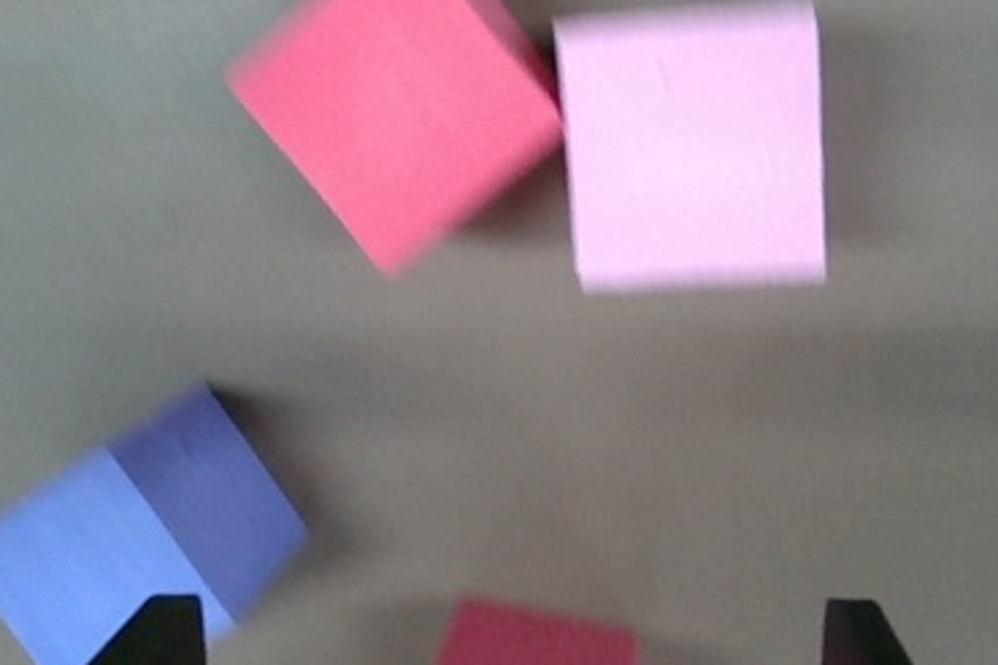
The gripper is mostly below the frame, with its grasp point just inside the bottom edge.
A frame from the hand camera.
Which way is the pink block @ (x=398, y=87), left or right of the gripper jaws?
Left
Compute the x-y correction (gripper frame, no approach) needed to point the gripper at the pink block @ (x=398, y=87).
Left: 3.3cm, then up: 9.6cm
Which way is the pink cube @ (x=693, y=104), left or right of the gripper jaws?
Right
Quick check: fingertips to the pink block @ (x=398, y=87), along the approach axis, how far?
About 9.8cm
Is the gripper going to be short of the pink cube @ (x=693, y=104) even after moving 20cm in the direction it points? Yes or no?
No
